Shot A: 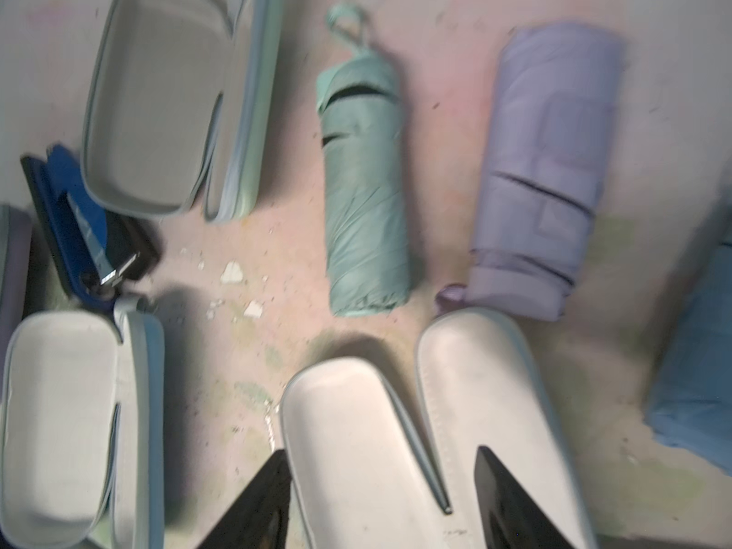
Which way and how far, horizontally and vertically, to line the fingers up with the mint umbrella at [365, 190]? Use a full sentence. To face the mint umbrella at [365, 190] head-on, the hand should translate 7 mm to the left and 50 mm up.
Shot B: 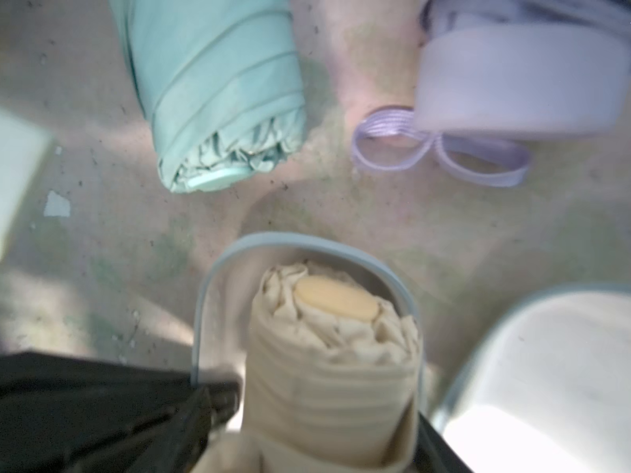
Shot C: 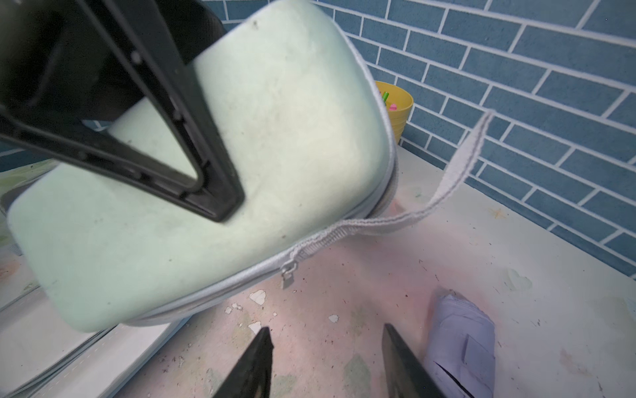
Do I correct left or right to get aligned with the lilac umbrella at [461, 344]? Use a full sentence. For alignment with the lilac umbrella at [461, 344], the direction of travel is right.
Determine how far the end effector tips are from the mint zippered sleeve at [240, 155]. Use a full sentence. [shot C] From the fingertips, the distance to the mint zippered sleeve at [240, 155] comes to 76 mm.
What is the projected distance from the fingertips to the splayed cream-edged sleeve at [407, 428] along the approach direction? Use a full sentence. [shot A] Only counting the approach direction, the splayed cream-edged sleeve at [407, 428] is forward of the fingertip plane by 86 mm.
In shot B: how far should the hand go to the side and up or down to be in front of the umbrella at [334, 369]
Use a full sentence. To face the umbrella at [334, 369] head-on, the hand should translate 10 mm to the right and 36 mm up.
